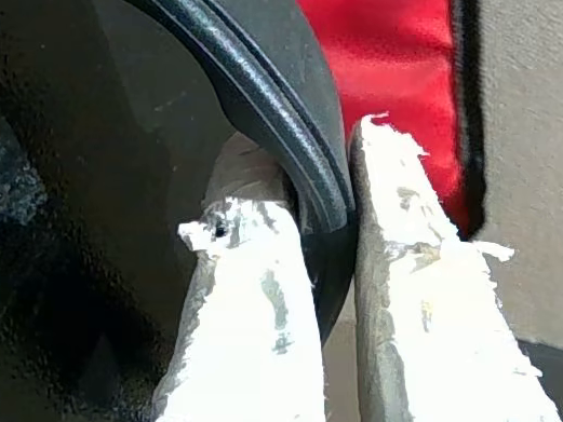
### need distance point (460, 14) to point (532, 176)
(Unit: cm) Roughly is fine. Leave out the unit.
7

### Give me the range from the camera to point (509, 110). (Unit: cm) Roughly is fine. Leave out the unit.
27

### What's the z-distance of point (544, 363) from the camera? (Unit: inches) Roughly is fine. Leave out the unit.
13

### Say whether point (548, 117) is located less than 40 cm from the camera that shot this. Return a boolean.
True

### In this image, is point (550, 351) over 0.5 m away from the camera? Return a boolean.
False

